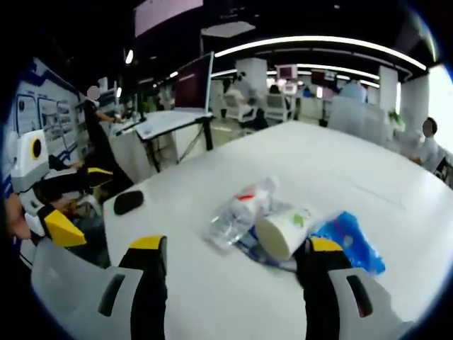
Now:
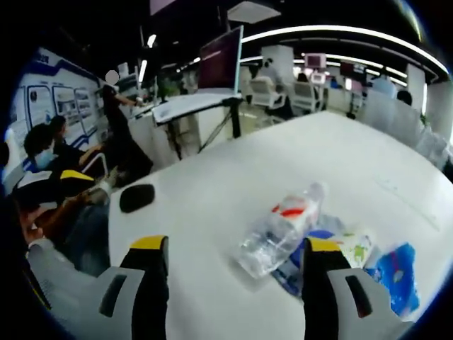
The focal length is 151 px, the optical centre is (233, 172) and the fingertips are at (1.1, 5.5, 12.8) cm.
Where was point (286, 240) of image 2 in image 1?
[241, 218]
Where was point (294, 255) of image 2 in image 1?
[253, 231]
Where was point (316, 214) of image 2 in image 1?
[267, 200]
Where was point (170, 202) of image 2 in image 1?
[157, 204]
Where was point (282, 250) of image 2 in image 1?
[242, 226]
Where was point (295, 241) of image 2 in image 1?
[250, 220]
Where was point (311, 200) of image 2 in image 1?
[261, 189]
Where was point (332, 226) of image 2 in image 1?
[283, 209]
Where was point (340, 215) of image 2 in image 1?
[292, 201]
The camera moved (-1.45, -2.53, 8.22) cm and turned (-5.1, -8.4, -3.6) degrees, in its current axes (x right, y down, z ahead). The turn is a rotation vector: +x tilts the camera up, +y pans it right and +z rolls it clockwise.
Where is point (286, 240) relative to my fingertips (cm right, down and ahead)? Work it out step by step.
Same point in image 1: (241, 218)
Lens distortion: too large to triangulate
Depth by eye: about 15.4 cm
Right of the camera: about 6.1 cm
Down from the camera: about 7.8 cm
Offset = (right, down, depth) - fingertips = (6.1, 7.8, 15.4) - (1.1, 5.5, 12.8) = (5.0, 2.3, 2.6) cm
Between the fingers? no
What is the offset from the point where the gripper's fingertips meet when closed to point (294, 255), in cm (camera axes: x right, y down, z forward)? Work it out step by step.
Same point in image 1: (253, 231)
Lens distortion: too large to triangulate
Depth by eye: about 16.8 cm
Right of the camera: about 8.2 cm
Down from the camera: about 11.1 cm
Offset = (right, down, depth) - fingertips = (8.2, 11.1, 16.8) - (1.1, 5.5, 12.8) = (7.1, 5.6, 4.0) cm
Between the fingers? no
